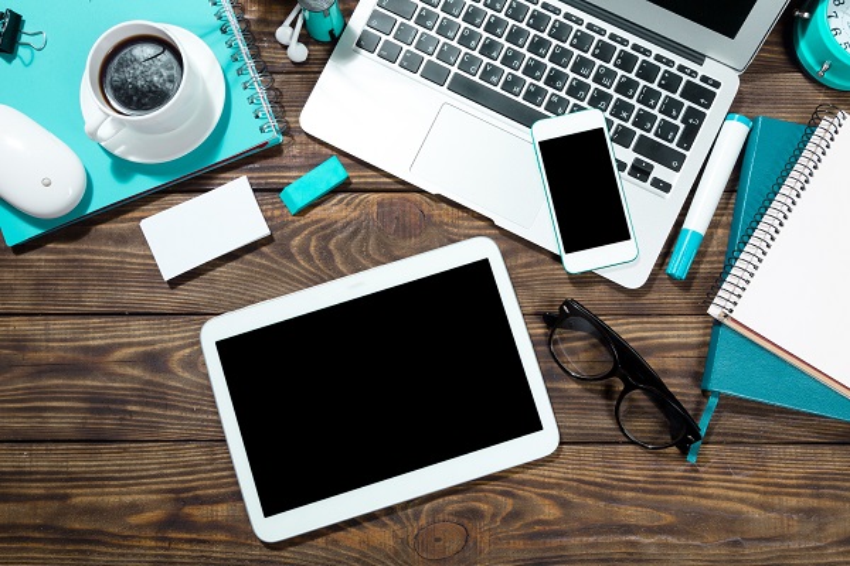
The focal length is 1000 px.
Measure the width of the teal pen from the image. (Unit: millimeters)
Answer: Roughly 18 mm.
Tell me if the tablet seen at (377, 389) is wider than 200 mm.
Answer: Yes
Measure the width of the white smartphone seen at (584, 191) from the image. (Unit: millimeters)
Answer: It's about 58 mm across.
